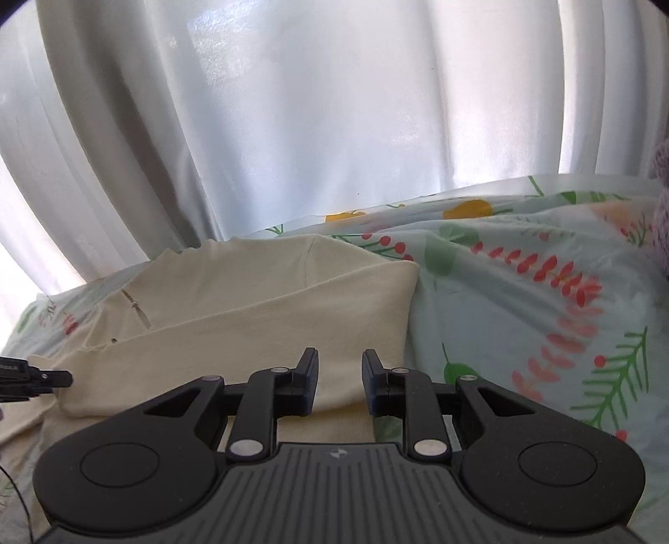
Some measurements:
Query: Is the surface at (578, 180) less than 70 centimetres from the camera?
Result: yes
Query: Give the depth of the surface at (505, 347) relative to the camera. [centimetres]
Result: 20 centimetres from the camera.
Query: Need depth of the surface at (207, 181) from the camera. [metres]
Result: Depth: 0.38 metres.
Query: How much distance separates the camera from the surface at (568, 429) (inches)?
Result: 2 inches.
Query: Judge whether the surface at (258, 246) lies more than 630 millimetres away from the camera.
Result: no
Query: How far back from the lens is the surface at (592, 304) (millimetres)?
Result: It's about 192 millimetres away.
